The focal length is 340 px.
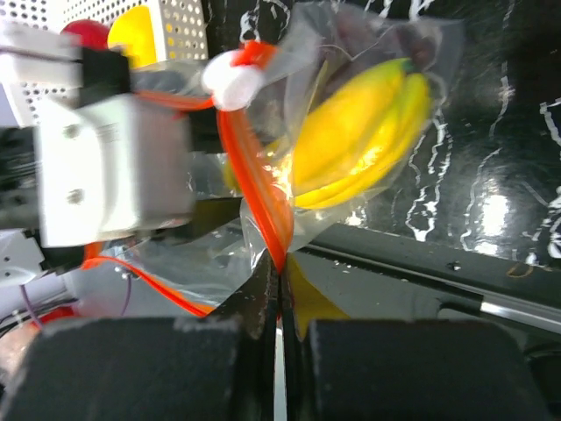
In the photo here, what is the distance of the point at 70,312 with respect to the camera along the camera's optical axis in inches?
31.73

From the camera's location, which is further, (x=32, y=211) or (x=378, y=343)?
(x=32, y=211)

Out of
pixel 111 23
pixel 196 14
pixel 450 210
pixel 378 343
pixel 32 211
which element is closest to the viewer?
pixel 378 343

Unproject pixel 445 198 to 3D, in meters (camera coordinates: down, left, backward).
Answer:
(-0.013, -0.137, -0.289)

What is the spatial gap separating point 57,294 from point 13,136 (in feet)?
2.565

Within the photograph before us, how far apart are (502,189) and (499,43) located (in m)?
0.105

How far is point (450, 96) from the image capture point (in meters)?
0.264

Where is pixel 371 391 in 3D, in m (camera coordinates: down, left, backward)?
(0.016, -0.008, -0.030)

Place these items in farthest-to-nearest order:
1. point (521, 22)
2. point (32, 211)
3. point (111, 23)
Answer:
point (111, 23), point (521, 22), point (32, 211)

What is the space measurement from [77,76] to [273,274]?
0.087 meters

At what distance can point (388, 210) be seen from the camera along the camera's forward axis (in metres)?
0.320

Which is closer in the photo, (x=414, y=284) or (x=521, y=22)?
(x=521, y=22)

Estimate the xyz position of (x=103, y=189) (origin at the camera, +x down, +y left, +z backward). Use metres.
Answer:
(-0.007, 0.053, -0.101)

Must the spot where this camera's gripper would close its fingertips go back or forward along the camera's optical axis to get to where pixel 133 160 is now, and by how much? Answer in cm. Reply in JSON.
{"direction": "back", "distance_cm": 5.1}

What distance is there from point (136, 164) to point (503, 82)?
259mm

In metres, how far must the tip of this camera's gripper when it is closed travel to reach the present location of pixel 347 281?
0.234

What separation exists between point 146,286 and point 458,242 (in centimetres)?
50.7

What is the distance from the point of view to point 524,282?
0.287 meters

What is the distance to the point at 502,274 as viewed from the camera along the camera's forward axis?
29.5 centimetres

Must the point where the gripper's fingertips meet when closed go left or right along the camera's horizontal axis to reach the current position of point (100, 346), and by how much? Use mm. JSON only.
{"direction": "left", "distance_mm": 16}

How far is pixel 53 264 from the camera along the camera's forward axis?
18.24 inches

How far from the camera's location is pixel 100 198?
102mm

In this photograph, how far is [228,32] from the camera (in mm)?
357

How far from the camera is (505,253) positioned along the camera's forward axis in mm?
276

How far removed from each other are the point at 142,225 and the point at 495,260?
0.296 m

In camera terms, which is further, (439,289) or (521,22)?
(439,289)

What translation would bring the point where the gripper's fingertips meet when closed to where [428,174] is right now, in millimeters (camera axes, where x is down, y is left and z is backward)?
(-53, -124, -141)
